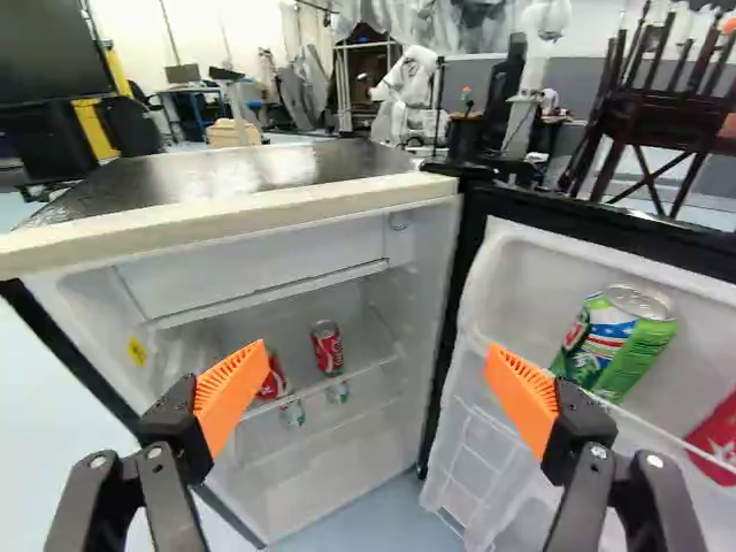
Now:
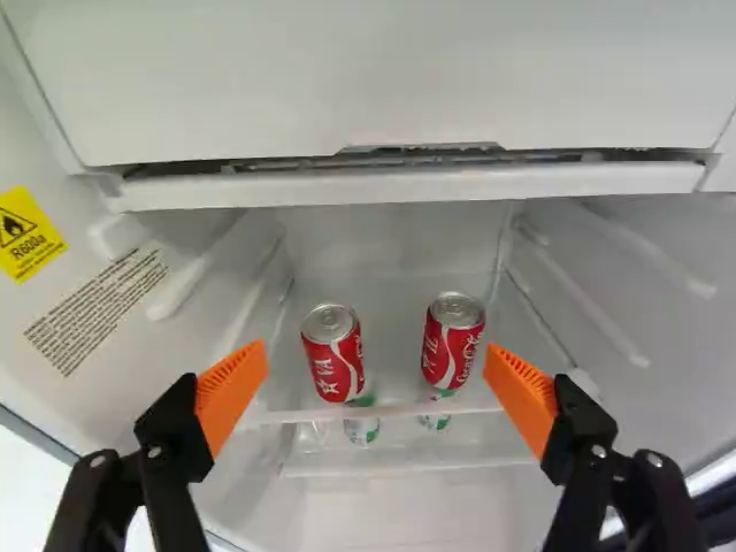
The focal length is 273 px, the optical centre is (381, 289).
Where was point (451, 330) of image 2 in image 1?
[323, 340]
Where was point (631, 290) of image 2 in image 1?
[398, 299]
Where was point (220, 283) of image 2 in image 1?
[187, 351]
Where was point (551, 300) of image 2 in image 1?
[380, 308]
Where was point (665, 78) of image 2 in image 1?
[354, 247]
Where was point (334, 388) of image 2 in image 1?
[268, 389]
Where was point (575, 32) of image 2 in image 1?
[319, 246]
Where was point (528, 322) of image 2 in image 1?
[376, 322]
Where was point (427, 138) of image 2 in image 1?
[283, 280]
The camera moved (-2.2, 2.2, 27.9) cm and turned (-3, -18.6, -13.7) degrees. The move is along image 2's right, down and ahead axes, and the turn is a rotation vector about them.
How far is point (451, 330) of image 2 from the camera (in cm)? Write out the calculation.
In image 1: (323, 340)
Lens distortion: small
With the camera's turn undone = (323, 340) rotated by (3, 18.6, 13.7) degrees = (403, 320)
Shift in x = 403 - 451 = -48 px
Pixels from centre = 403 - 381 = 22 px
Depth = (focal length * move right - pixels from centre * move ahead) / shift = (273 * (-2.2) - 22 * 27.9) / (-48) = (-600.6 - 613.8) / (-48) = -1214.4 / (-48) = 25.3 cm
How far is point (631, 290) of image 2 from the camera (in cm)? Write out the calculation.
In image 1: (398, 299)
Lens distortion: small
With the camera's turn undone = (398, 299) rotated by (3, 18.6, 13.7) degrees = (490, 300)
Shift in x = 490 - 631 = -141 px
Pixels from centre = 490 - 381 = 109 px
Depth = (focal length * move right - pixels from centre * move ahead) / shift = (273 * (-2.2) - 109 * 27.9) / (-141) = (-600.6 - 3041.1) / (-141) = -3641.7 / (-141) = 25.8 cm
